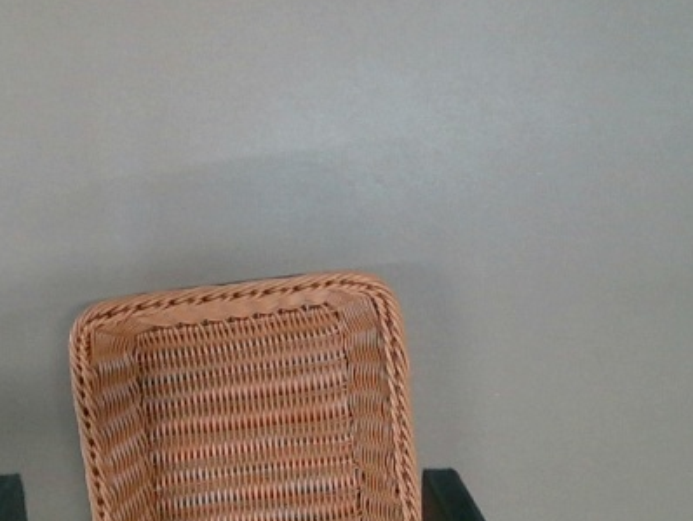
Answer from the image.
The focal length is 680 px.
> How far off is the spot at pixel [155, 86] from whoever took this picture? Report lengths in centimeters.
The camera is 51.9 cm from the spot at pixel [155, 86].
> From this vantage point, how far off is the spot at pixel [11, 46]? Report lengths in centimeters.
Close to 50.3 cm.
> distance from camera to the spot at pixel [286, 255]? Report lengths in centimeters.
Roughly 54.6 cm from the viewpoint.
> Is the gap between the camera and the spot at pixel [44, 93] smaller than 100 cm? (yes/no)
yes
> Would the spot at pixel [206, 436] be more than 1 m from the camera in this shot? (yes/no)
no
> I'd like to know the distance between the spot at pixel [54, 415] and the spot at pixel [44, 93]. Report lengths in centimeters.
Roughly 26.4 cm in a straight line.
